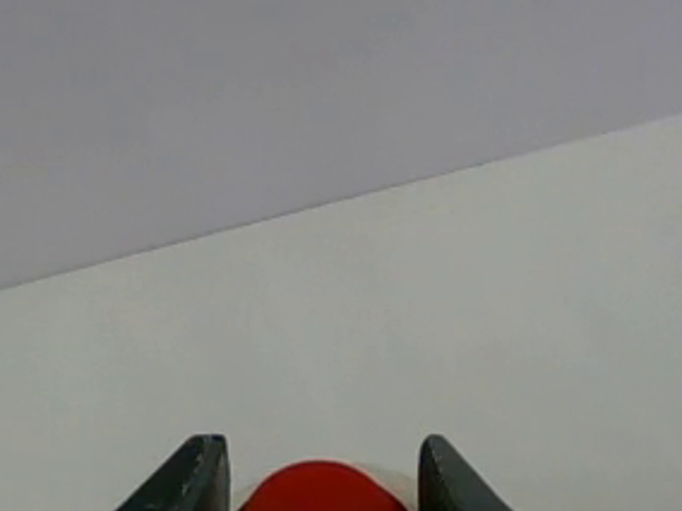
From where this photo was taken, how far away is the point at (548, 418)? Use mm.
561 mm

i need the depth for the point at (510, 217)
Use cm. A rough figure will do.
67 cm

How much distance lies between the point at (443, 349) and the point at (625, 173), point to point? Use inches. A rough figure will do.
9 in

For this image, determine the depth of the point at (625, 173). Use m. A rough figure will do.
0.70 m

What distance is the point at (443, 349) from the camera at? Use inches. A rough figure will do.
23 in

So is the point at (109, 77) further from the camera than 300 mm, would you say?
Yep

